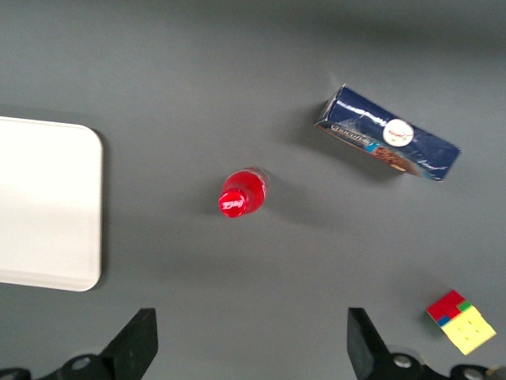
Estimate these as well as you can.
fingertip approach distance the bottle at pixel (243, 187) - 0.21 metres.
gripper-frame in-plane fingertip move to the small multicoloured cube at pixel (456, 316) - Right by 0.28 metres, down by 0.15 metres.
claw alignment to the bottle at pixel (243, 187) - Left by 0.02 metres, up by 0.04 metres.
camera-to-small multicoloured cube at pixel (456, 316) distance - 0.47 metres.
